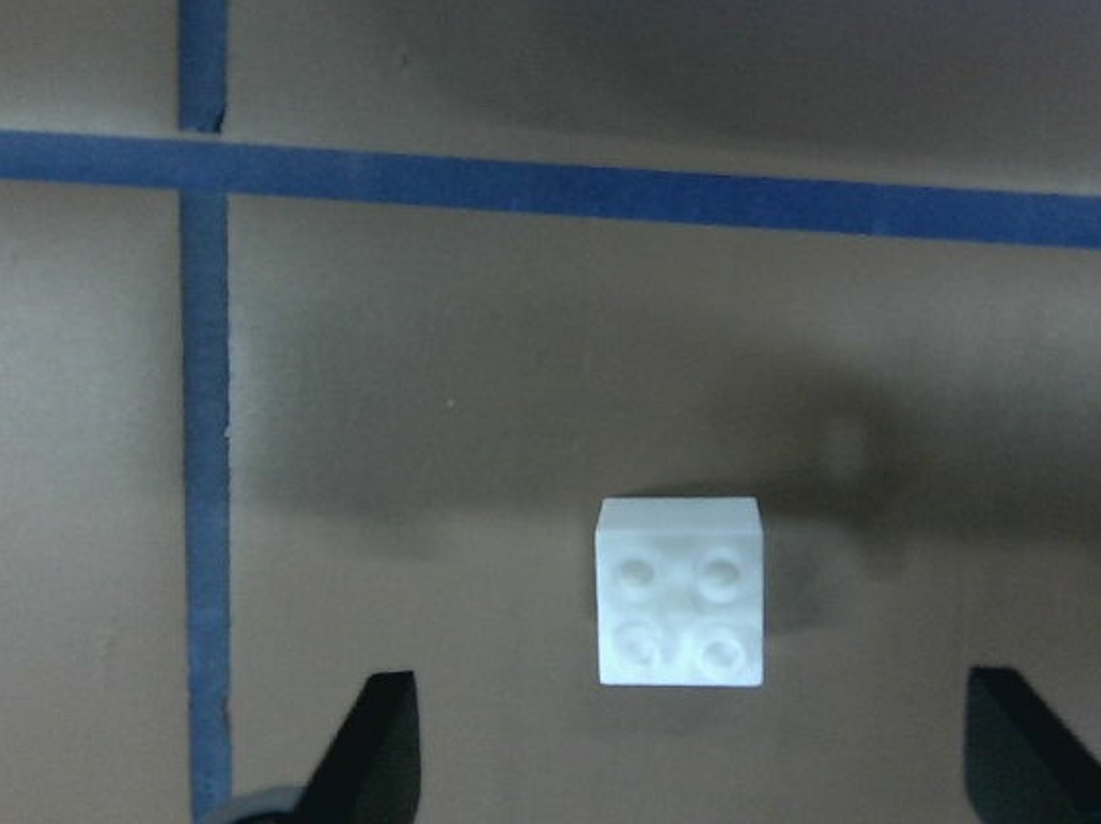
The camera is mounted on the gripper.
Q1. the white block near (681, 561), width
[A] 5.6 cm
[B] 1.8 cm
[C] 9.9 cm
[D] 3.1 cm
A1. [D]

